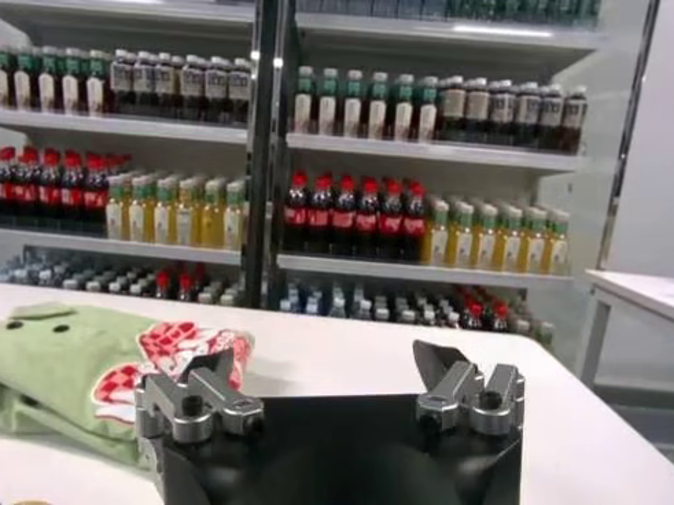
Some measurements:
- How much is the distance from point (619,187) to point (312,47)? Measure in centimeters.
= 98.0
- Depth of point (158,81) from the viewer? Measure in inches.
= 51.5
